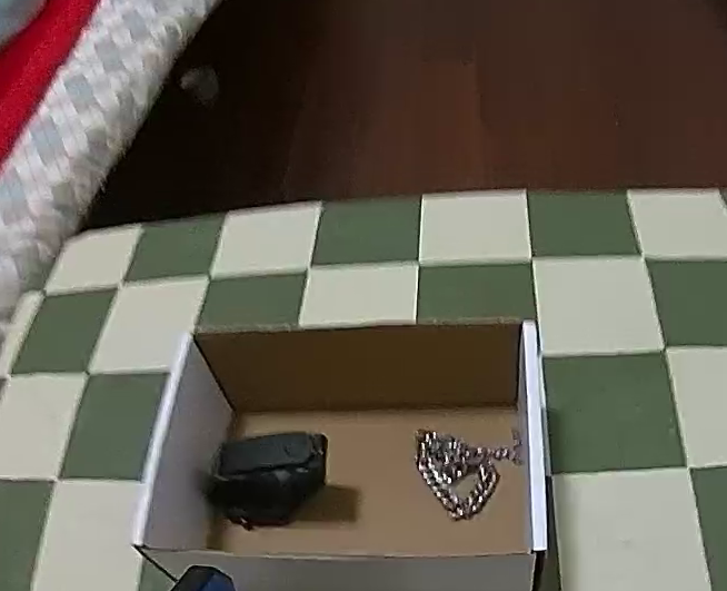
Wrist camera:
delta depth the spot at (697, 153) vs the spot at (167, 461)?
Approximately 872 mm.
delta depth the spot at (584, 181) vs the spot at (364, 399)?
Approximately 780 mm.
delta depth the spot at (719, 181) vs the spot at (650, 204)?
Approximately 653 mm.
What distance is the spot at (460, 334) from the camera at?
Approximately 330 mm.
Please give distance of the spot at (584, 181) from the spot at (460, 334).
Approximately 917 mm.
